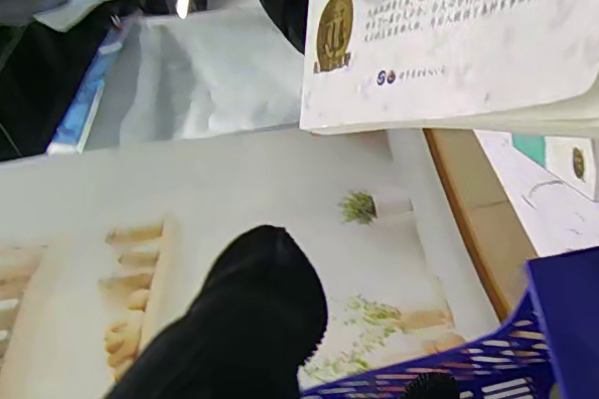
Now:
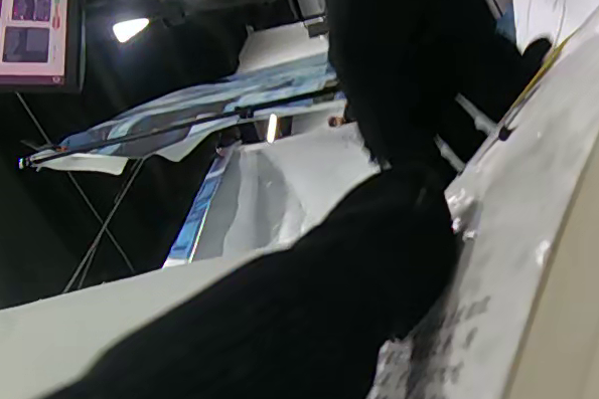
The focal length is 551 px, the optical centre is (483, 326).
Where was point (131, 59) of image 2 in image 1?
out of view
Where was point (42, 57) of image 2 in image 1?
out of view
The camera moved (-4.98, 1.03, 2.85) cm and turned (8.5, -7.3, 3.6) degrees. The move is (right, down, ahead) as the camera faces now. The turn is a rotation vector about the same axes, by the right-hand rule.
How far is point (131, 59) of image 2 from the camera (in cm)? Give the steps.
Match in image 1: out of view, so can't triangulate
Depth ~ 372.8 cm
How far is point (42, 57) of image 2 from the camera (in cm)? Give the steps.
Match in image 1: out of view, so can't triangulate
Depth ~ 72.2 cm
